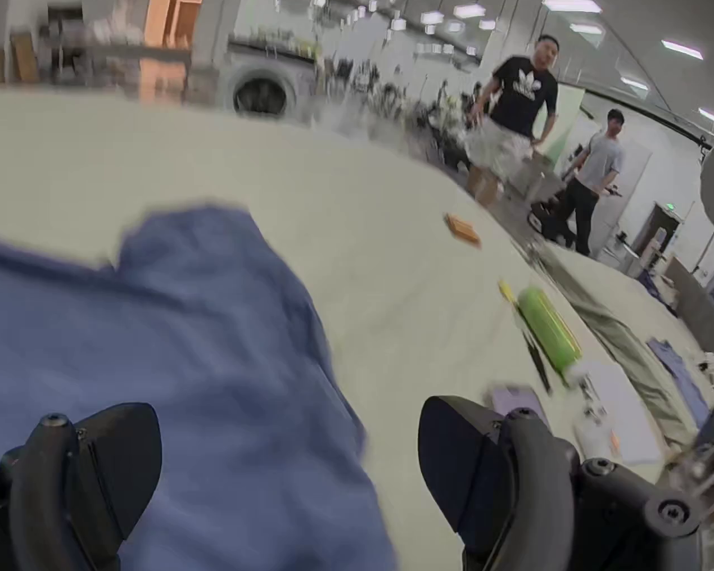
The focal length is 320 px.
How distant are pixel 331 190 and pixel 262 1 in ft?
25.939

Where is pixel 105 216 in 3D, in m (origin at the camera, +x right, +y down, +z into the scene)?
(-0.319, -0.085, 0.314)

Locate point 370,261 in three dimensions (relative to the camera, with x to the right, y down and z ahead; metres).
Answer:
(0.020, -0.034, 0.457)

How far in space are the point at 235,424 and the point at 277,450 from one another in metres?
0.038

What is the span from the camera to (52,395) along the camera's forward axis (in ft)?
0.510

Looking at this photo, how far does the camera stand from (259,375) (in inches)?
10.07

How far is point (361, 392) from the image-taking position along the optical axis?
0.283 metres

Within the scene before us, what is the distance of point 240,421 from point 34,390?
0.171m

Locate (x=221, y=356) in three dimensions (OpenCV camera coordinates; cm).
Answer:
(-11.4, 6.3, 25.4)

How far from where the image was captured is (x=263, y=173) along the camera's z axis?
1.874ft

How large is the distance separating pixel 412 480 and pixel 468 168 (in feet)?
16.249

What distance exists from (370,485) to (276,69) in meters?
2.069

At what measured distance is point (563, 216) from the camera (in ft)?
11.335

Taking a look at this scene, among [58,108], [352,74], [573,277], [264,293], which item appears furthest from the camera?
[352,74]

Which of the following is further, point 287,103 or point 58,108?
point 287,103

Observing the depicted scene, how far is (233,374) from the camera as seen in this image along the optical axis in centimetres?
24.7

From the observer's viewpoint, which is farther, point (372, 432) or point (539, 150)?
point (539, 150)

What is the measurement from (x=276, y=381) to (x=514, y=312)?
16.32 inches

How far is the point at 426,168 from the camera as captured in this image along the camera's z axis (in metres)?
1.135

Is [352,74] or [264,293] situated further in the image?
[352,74]

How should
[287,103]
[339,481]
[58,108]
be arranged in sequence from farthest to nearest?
1. [287,103]
2. [58,108]
3. [339,481]

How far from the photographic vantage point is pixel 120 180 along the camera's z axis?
384 millimetres

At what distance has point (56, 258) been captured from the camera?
23.6cm
